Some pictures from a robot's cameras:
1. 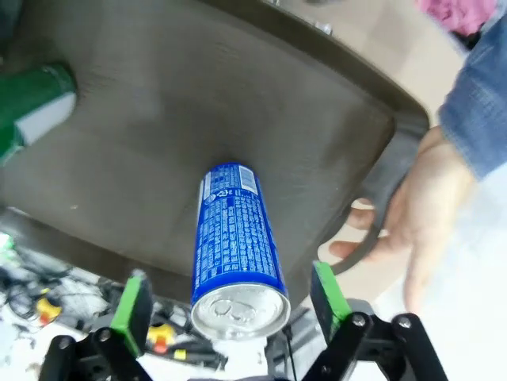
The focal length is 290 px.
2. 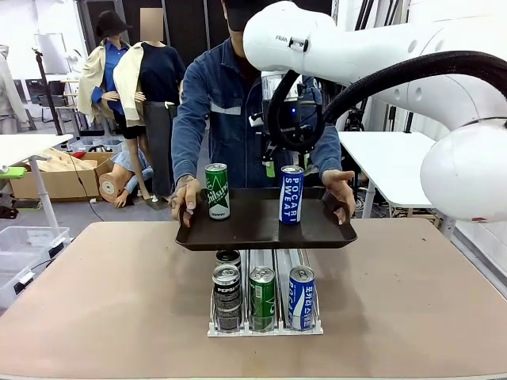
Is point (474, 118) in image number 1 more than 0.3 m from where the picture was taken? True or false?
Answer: False
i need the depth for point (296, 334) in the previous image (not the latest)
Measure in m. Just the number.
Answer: 2.254
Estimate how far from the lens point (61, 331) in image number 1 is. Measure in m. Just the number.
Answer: 0.801
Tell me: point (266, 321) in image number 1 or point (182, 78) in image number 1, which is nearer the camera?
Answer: point (266, 321) in image number 1
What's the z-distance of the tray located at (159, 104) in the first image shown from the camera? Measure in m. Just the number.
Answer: 0.204
